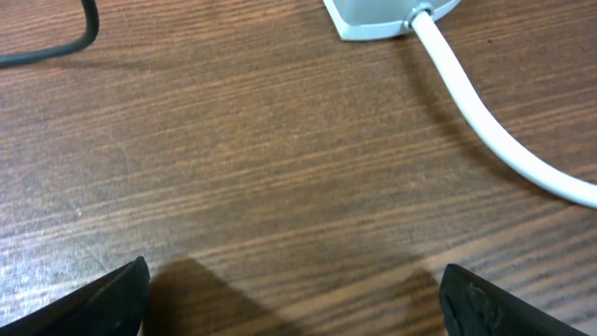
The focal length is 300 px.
With the gripper as reference, the white strip @ column 571, row 188 sits to the right.
For the fingertips to be even with the white strip @ column 571, row 188, the arm must advance 1.9 cm.
Aligning the fingers with the white strip @ column 571, row 188, as seen in the wrist camera, takes a vertical move of 2.2 cm up.
